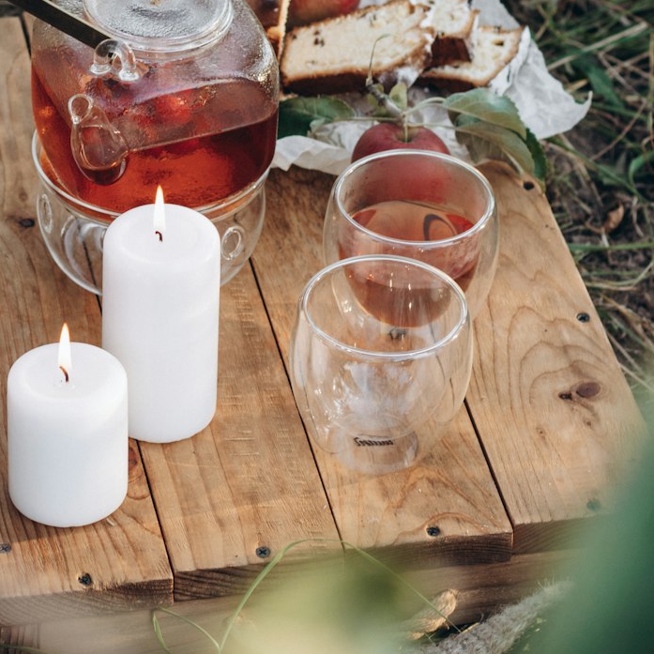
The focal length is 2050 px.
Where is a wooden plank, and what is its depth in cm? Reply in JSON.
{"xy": [1, 325], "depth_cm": 104.2}
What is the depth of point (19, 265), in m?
1.074
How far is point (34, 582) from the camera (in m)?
0.926
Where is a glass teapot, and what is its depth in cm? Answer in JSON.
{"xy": [141, 88], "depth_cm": 96.2}
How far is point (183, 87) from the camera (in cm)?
96.5
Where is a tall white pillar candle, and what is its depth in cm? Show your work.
Location: (162, 315)
Edge pixels: (160, 191), (173, 441)
Size in pixels = √((173 - 160)² + (441 - 191)²) = 250 px
Actual size ≈ 11.6 cm
Depth = focal length · actual size / size in pixels = 2050 · 11.6 / 250 = 95.1 cm
